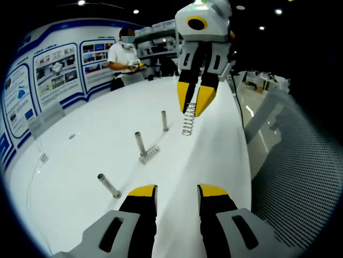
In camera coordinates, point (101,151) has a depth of 0.26 m.
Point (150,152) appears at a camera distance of 0.25 m.
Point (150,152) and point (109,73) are 2.60 m apart.
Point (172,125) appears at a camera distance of 0.35 m.
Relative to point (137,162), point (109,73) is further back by 1.76 m.
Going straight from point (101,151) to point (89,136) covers 0.13 m.
